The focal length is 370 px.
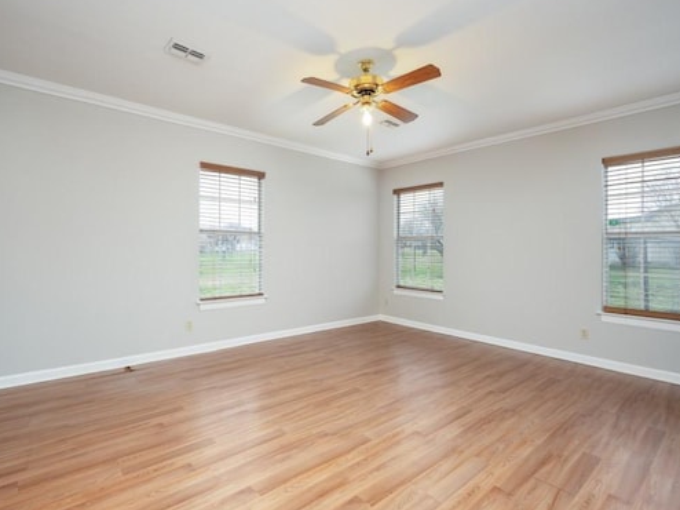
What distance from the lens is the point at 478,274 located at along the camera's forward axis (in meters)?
5.26

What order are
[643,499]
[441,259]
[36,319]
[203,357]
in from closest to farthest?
[643,499] < [36,319] < [203,357] < [441,259]

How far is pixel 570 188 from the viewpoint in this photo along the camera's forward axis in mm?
4499

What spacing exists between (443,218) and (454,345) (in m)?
1.83

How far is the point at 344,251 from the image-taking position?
5.96 meters

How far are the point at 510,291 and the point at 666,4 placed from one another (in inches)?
128

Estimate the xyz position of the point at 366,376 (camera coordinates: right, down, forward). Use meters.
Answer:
(0.24, 1.20, 3.70)

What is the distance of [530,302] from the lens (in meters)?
4.81

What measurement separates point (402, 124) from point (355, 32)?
188 centimetres

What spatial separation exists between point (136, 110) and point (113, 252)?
153cm

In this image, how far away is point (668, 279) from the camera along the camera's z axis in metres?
3.99

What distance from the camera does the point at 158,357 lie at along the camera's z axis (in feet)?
12.7

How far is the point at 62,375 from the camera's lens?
3.27 metres

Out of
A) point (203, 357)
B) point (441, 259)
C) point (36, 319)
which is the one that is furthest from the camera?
point (441, 259)

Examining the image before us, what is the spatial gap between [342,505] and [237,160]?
12.8ft

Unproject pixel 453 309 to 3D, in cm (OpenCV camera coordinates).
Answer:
(160, 78, 552)

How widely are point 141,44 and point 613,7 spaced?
3.18 metres

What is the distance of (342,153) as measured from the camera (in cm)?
572

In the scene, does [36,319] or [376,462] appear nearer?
[376,462]

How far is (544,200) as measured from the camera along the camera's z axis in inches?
185

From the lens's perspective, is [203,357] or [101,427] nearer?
[101,427]

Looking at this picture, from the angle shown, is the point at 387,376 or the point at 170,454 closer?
the point at 170,454

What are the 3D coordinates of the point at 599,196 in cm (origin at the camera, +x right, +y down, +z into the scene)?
(281, -65, 431)
